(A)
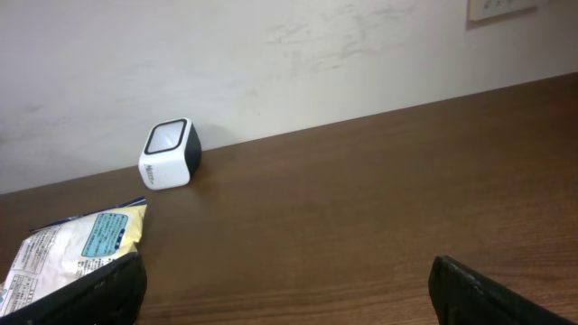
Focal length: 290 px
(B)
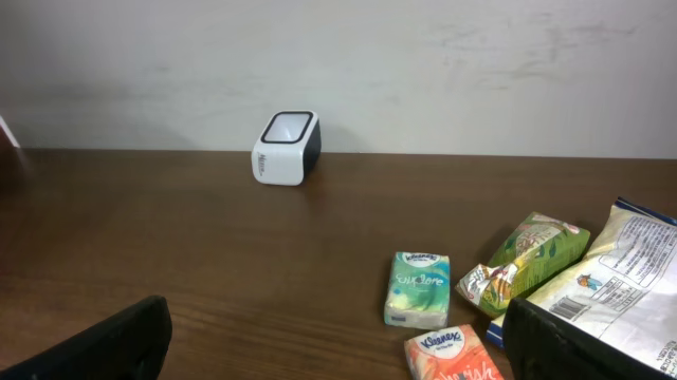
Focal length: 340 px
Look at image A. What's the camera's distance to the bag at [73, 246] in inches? Relative to the camera, the bag at [73, 246] sits at a depth of 13.1 inches.
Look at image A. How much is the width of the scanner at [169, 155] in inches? The scanner at [169, 155] measures 4.8 inches across.
